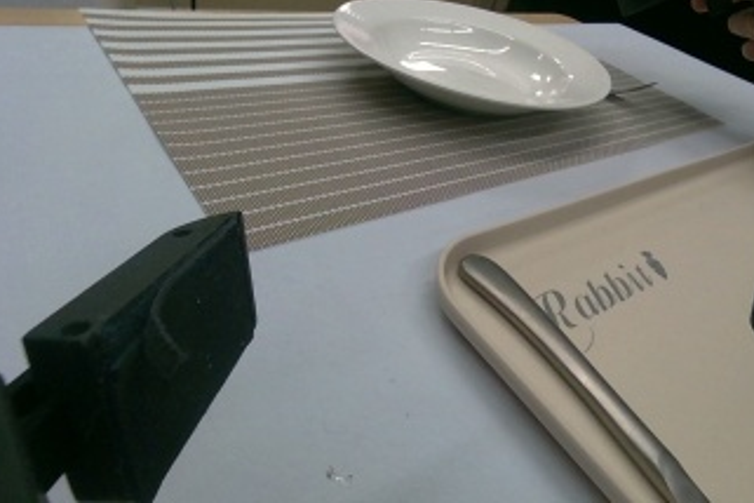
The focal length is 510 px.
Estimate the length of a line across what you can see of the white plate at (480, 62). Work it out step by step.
Real size: about 19.7 cm
Opposite edges: (335, 28), (606, 89)
Apparent size = sqrt((606 - 335)^2 + (89 - 28)^2) = 278 px
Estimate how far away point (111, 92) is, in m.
0.286
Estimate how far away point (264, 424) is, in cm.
15.3
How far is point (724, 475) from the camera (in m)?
0.172
